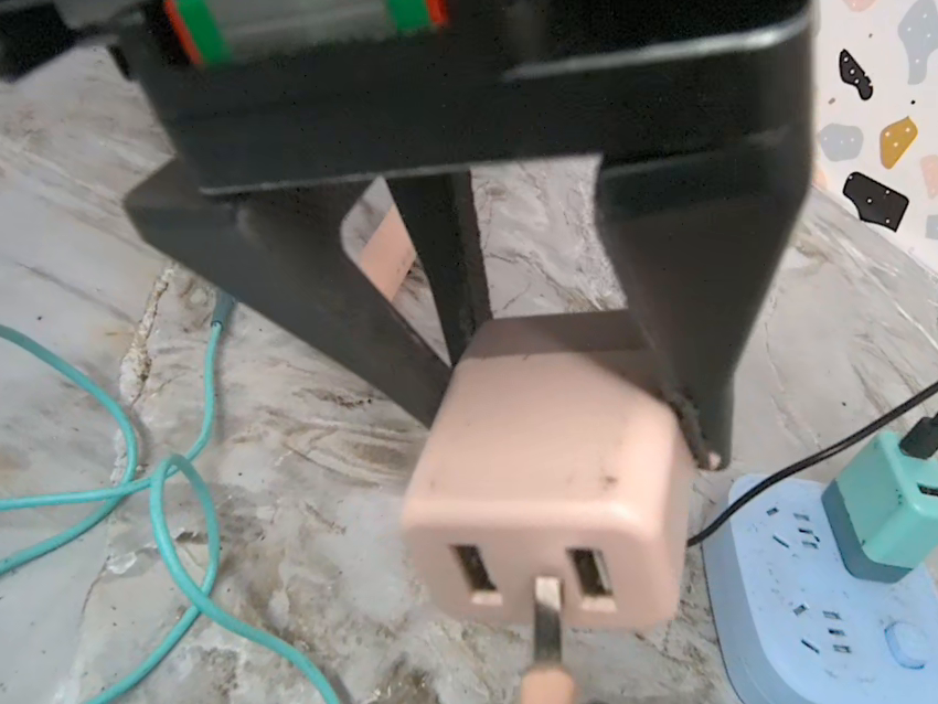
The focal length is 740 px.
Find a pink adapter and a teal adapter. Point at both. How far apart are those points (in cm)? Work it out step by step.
Pink adapter: at (554, 473), depth: about 10.6 cm
Teal adapter: at (892, 510), depth: about 28.9 cm
Offset in the image plane: about 14.1 cm
Depth offset = 28.9 - 10.6 = 18.3 cm
Straight-line distance = sqrt(offset in the image plane^2 + depth offset^2) = sqrt(14.1^2 + 18.3^2) = 23.1 cm
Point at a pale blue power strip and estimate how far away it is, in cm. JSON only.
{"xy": [841, 652], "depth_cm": 28.2}
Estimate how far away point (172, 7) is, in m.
0.074
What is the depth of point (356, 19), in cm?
6.9
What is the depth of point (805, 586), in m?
0.298
